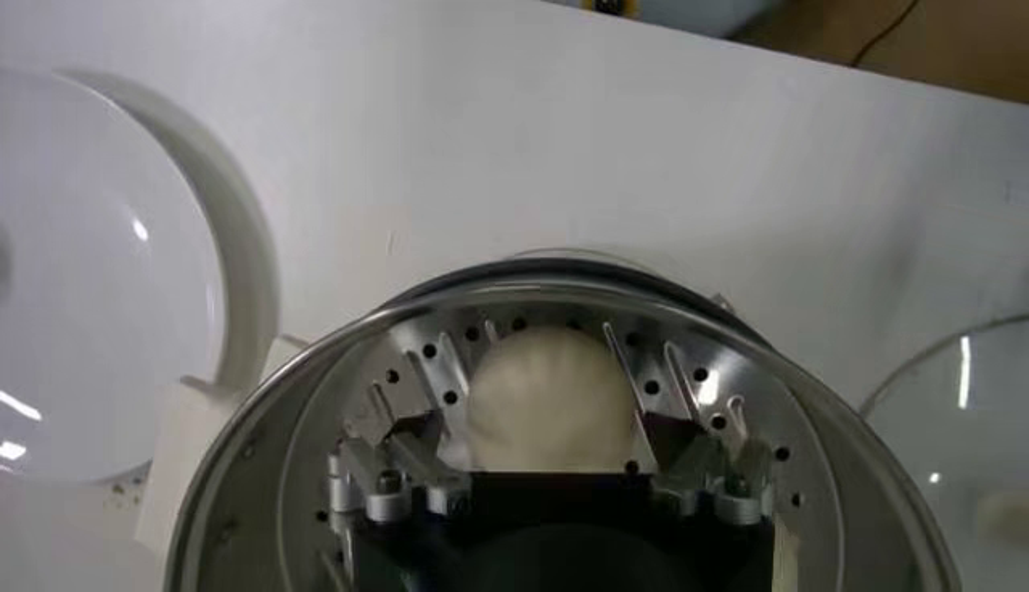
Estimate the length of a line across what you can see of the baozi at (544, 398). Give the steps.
Actual size ≈ 7.3 cm
Edges: (463, 398), (634, 398)
Apparent size = 634 - 463 = 171 px
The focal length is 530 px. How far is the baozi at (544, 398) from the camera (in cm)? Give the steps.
Distance from the camera = focal length * actual size / apparent size = 530 * 7.3 / 171 = 22.6 cm
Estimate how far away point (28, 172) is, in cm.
40.5
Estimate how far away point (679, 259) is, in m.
0.378
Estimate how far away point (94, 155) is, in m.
0.394
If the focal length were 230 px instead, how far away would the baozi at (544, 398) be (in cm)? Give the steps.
Distance from the camera = focal length * actual size / apparent size = 230 * 7.3 / 171 = 9.8 cm
